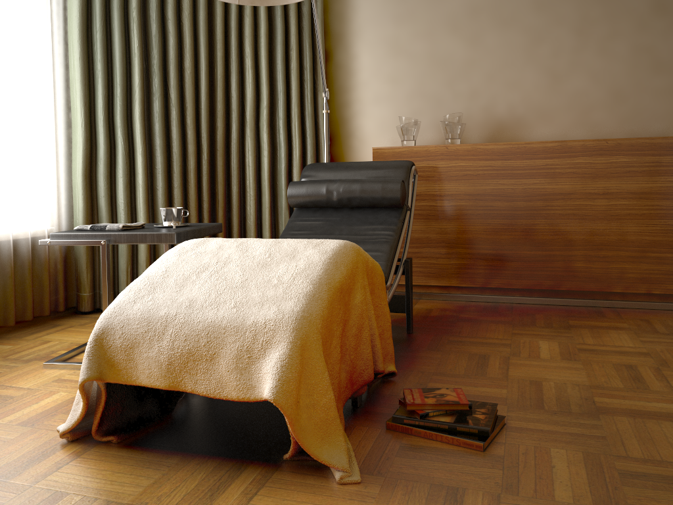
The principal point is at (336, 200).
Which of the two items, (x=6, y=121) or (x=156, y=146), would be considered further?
(x=156, y=146)

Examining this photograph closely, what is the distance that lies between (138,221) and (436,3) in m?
2.28

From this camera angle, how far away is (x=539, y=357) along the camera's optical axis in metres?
2.26

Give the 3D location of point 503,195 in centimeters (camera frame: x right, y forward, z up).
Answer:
(93, 323, 3)

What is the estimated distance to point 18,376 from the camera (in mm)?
2139

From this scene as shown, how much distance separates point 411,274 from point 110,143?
1.82 meters

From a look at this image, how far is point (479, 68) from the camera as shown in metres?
3.67

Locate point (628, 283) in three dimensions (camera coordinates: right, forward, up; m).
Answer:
(1.54, 3.05, -0.44)

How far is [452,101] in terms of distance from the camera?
3731 mm

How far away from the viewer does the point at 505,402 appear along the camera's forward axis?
1.80 metres

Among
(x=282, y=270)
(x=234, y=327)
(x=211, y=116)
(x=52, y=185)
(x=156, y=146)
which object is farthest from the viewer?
(x=211, y=116)

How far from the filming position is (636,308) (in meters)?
3.06

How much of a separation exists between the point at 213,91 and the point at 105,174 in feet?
2.64

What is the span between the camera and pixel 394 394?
74.3 inches

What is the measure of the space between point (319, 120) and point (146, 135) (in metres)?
1.09

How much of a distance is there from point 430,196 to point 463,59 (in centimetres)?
98

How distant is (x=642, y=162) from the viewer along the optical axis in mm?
3015

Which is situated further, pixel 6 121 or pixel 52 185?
pixel 52 185

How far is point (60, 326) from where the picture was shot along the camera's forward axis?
9.51 feet

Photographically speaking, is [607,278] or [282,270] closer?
[282,270]

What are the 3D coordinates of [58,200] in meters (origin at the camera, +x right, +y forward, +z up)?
(-1.46, 3.05, 0.00)

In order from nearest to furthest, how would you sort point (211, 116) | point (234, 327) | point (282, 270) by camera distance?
point (234, 327)
point (282, 270)
point (211, 116)

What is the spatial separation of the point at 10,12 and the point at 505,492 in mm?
2926
